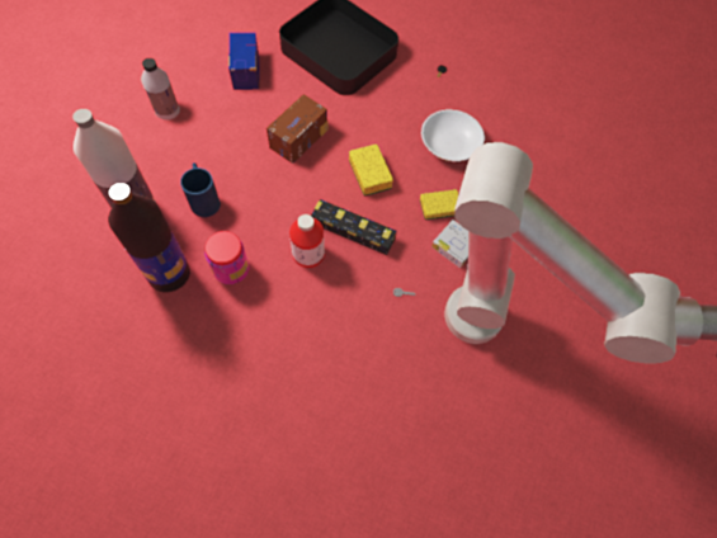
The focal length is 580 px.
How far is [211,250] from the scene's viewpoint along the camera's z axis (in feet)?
3.783

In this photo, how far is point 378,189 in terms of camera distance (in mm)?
1334

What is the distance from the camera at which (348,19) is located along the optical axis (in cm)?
158.0

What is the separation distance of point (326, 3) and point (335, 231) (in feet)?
2.271

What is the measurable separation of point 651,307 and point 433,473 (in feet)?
1.678

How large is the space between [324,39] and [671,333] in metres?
1.150

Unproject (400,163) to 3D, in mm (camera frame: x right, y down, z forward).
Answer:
(100, -252, 1386)

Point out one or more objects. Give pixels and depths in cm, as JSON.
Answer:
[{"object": "jar", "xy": [226, 258], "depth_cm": 114.7}, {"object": "box", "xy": [354, 227], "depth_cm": 126.3}, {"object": "bottle", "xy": [159, 90], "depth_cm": 132.7}]

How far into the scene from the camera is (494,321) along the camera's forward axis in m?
1.090

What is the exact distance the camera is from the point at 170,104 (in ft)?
4.525

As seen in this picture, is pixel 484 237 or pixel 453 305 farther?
pixel 453 305

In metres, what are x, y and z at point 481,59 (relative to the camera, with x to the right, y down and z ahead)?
(0.329, -0.561, 1.542)

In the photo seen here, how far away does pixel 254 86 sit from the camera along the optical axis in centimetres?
145.5

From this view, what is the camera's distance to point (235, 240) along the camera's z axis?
116.5 centimetres

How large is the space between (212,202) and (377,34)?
665mm

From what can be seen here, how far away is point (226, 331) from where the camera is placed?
119.0 cm

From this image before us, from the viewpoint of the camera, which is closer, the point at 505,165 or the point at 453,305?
the point at 505,165
